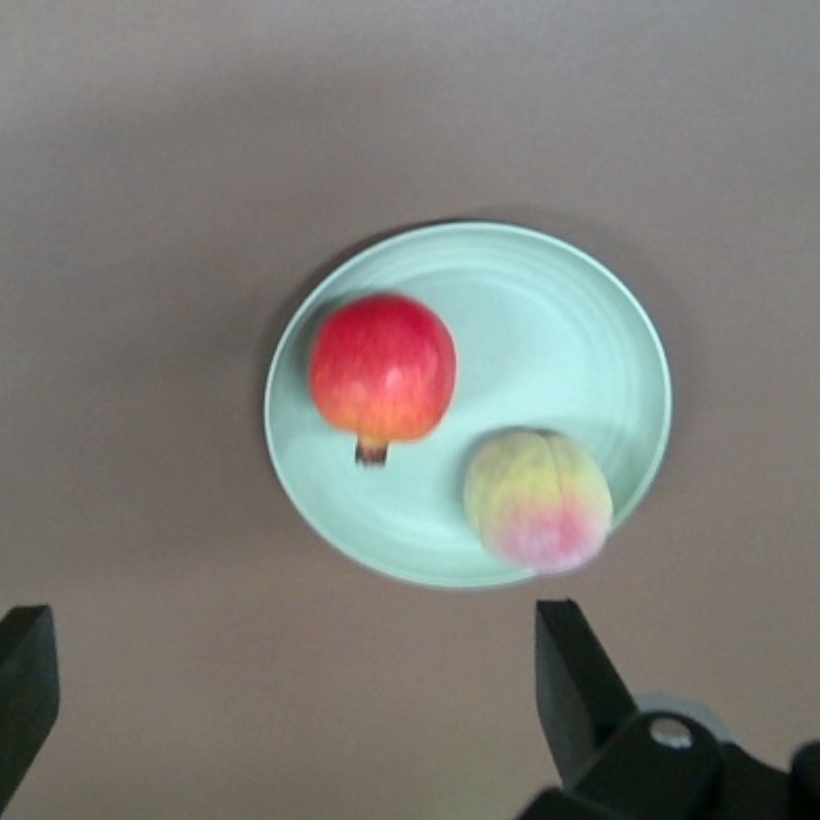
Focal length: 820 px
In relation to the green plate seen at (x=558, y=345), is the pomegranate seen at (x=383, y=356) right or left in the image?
left

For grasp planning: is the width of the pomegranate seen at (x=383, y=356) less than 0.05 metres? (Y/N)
N

